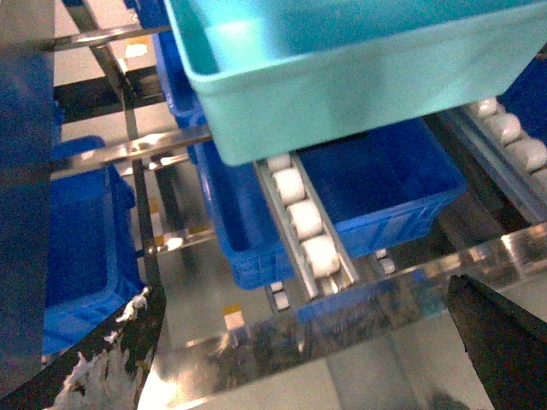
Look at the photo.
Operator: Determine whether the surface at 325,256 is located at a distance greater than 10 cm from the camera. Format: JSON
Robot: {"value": true}
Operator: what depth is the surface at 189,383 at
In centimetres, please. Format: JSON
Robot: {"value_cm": 21.8}
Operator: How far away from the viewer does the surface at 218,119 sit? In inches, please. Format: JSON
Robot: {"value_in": 9.6}
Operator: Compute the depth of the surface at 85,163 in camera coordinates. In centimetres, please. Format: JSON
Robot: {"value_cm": 37.0}
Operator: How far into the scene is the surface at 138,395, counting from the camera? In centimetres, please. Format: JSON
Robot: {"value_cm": 8.5}
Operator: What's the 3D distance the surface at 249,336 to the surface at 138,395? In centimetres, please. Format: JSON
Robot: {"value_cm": 15.2}
